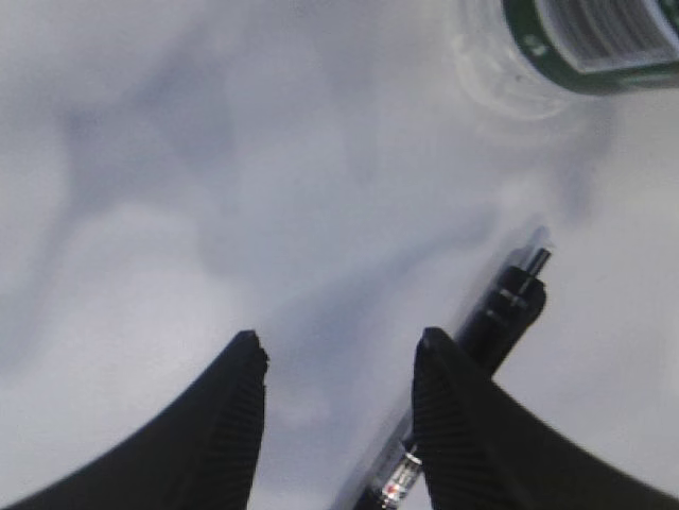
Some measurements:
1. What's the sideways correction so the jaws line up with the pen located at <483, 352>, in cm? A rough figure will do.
5 to the right
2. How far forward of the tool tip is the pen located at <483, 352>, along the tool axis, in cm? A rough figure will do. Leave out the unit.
3
